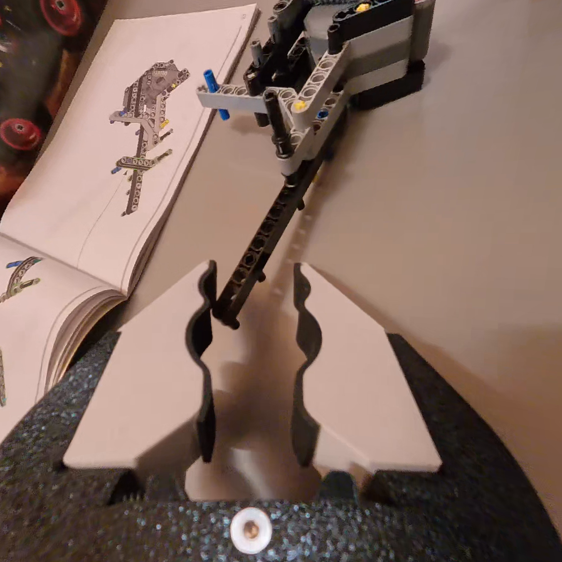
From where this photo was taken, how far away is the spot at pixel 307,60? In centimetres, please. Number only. 16.5
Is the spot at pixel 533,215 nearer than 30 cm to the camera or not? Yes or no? yes
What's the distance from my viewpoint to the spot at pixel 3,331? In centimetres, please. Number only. 16.1
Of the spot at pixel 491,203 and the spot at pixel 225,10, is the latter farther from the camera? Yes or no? yes
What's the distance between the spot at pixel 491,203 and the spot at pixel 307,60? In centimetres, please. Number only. 10.4
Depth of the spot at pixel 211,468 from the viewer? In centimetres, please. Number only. 13.7
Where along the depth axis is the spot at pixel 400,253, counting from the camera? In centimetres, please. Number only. 14.8
